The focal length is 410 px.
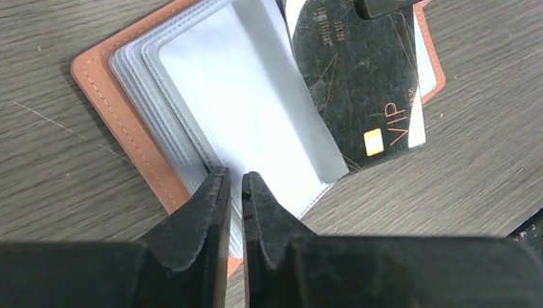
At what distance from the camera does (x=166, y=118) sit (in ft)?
0.46

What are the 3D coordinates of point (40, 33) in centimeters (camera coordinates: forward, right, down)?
(12.6, -7.5, -3.9)

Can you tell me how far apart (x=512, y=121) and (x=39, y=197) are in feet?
0.91

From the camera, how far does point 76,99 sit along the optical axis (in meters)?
0.14

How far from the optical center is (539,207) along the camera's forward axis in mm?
315

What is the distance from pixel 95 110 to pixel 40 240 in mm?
48

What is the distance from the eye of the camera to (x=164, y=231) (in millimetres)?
89

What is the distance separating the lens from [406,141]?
187 millimetres

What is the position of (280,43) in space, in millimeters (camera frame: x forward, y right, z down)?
(158, 3, -43)

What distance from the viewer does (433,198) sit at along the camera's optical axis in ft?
0.81

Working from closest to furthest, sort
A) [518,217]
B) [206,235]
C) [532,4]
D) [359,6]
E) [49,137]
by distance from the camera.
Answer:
[206,235], [49,137], [359,6], [532,4], [518,217]

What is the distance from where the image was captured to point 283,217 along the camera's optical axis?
99mm

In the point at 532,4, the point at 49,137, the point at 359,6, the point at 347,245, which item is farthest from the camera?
the point at 532,4

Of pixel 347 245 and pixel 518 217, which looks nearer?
pixel 347 245

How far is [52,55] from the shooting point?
0.13 meters

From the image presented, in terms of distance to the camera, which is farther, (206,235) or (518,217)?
(518,217)

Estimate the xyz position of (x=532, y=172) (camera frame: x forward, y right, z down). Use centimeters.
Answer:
(30.2, 18.1, 1.2)

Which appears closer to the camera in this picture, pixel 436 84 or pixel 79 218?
pixel 79 218

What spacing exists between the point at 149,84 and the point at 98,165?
1.42 inches

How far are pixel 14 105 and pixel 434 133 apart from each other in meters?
0.21

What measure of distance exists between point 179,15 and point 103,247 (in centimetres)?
12.1

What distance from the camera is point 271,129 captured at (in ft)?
0.53

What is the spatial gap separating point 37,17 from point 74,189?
0.06 m
